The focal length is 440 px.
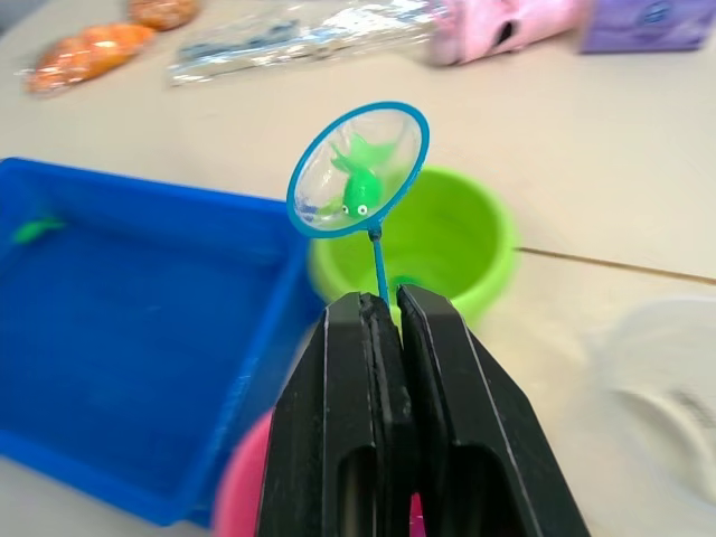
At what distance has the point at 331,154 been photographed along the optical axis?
199 mm

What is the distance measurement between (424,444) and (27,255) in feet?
1.347

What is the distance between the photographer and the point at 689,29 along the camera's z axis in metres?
0.417

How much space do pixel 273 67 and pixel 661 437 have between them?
49.3 centimetres

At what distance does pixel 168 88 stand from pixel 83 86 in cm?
12.1

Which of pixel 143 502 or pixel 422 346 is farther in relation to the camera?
pixel 143 502

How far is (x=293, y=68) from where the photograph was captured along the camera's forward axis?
1.621 feet

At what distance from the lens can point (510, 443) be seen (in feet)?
0.186

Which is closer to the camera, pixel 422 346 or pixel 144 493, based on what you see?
pixel 422 346

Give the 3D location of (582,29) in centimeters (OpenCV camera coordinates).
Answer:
(22.4, -23.5, 43.7)

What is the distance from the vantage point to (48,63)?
540 mm

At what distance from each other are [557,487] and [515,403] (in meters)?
0.011

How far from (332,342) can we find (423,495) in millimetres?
26

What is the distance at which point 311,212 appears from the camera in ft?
0.660

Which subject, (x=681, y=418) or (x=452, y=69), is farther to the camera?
(x=452, y=69)

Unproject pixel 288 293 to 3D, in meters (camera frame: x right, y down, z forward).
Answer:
(-0.040, 0.017, 0.244)

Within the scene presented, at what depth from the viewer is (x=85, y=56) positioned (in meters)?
0.539

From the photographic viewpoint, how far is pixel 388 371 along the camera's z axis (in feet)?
0.215

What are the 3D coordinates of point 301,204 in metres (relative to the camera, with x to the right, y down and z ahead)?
(-0.027, -0.027, 0.202)

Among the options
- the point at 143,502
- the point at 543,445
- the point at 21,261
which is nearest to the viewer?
the point at 543,445

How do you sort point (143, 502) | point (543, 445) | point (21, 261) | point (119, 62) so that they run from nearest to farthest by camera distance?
point (543, 445), point (143, 502), point (21, 261), point (119, 62)

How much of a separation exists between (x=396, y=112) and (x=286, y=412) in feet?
0.559

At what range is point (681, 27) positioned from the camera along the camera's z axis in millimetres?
417
